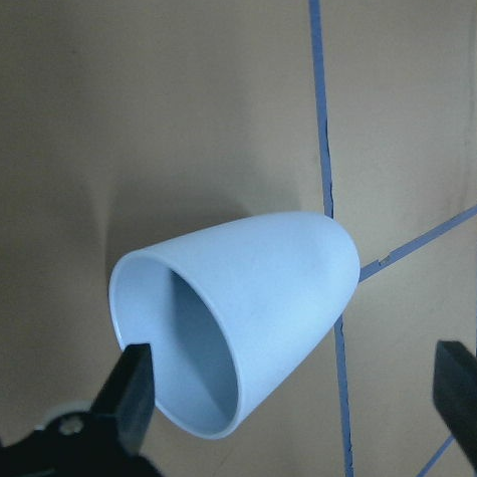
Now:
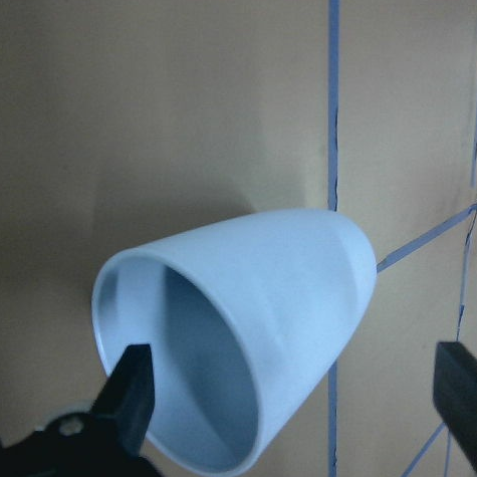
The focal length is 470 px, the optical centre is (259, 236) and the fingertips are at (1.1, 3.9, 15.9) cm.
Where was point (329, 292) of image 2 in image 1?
[306, 292]
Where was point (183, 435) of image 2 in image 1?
[187, 405]
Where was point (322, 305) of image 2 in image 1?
[299, 303]
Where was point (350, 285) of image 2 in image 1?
[326, 285]
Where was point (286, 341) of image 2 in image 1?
[266, 334]
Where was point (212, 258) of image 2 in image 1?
[205, 260]
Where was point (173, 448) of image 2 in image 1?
[179, 416]
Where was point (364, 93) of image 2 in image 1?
[353, 103]
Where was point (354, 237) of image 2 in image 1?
[336, 236]
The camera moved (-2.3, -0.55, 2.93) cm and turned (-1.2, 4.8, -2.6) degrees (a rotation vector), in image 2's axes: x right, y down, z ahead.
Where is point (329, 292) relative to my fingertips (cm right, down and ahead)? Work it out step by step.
In image 1: (306, 292)
Lens distortion: small
With the camera's turn undone = (306, 292) rotated by (1.2, -4.8, 2.6) degrees = (264, 283)
Shift in x = 264 − 329 = -65 px
Pixels from centre = 264 − 259 = 5 px
Depth = (focal length × move right − pixels from centre × move ahead) ÷ shift = (470 × (-2.3) − 5 × 2.93) ÷ (-65) = (-1081 − 14.65) ÷ (-65) = -1095.65 ÷ (-65) = 16.9 cm
Right of the camera = (x − centre x) × depth ÷ focal length = (329 − 259) × 16.9 ÷ 470 = 2.5 cm
Down from the camera = (y − centre y) × depth ÷ focal length = (292 − 236) × 16.9 ÷ 470 = 2.0 cm
From the fingertips = (right, down, depth) − fingertips = (2.5, 2.0, 16.9) − (1.1, 3.9, 15.9) = (1.4, -1.9, 1.0) cm
Is that point where the fingertips would close? maybe
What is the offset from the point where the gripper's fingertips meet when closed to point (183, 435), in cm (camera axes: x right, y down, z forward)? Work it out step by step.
In image 1: (187, 405)
Lens distortion: small
With the camera's turn undone = (187, 405) rotated by (1.2, -4.8, 2.6) degrees = (139, 392)
Shift in x = 139 − 183 = -44 px
Pixels from centre = 139 − 259 = -120 px
Depth = (focal length × move right − pixels from centre × move ahead) ÷ shift = (470 × (-2.3) − (-120) × 2.93) ÷ (-44) = (-1081 − (-351.6)) ÷ (-44) = -729.4 ÷ (-44) = 16.6 cm
Right of the camera = (x − centre x) × depth ÷ focal length = (183 − 259) × 16.6 ÷ 470 = -2.7 cm
Down from the camera = (y − centre y) × depth ÷ focal length = (435 − 236) × 16.6 ÷ 470 = 7.0 cm
From the fingertips = (right, down, depth) − fingertips = (-2.7, 7.0, 16.6) − (1.1, 3.9, 15.9) = (-3.8, 3.1, 0.7) cm
Is that point where the fingertips would close? no
